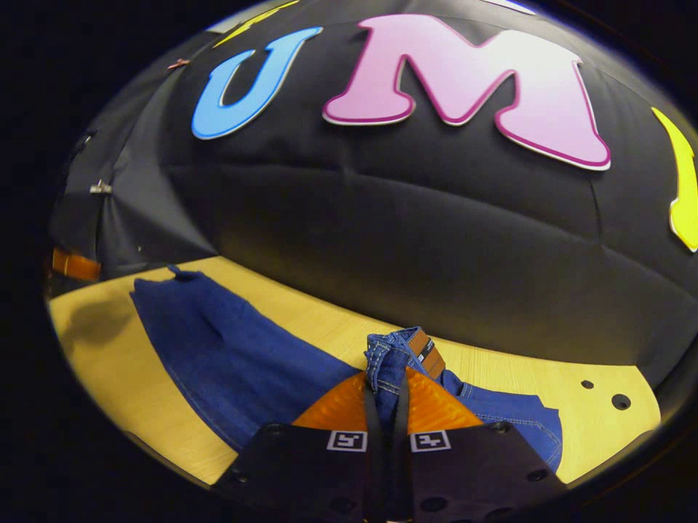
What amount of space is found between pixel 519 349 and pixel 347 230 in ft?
1.181

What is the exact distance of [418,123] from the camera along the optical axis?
0.735ft

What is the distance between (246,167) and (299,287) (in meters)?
0.293

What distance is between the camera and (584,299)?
19.3 centimetres

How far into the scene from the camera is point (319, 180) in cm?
32.2

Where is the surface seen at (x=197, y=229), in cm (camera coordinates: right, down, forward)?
(-44.9, -10.8, 57.2)

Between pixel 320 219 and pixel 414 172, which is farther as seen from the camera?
pixel 320 219

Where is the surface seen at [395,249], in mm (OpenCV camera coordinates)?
(65, -19, 318)

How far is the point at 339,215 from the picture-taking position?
13.25 inches

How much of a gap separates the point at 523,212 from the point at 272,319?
16.71 inches

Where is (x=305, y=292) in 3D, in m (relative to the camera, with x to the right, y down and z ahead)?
(-0.094, 0.073, 0.483)

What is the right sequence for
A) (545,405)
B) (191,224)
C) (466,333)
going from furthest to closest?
(191,224)
(466,333)
(545,405)

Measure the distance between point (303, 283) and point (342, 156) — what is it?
28.6 cm

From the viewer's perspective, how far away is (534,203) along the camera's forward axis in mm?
196

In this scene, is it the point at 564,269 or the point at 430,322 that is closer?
the point at 564,269

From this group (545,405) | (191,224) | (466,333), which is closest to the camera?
(545,405)

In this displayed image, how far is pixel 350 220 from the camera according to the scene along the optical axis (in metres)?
0.332

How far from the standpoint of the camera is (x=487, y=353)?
31.4 centimetres

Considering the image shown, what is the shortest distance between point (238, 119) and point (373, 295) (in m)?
0.456

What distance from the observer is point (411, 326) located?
0.381m

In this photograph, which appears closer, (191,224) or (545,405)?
(545,405)

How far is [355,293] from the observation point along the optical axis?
1.324 feet

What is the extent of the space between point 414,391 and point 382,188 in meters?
0.262
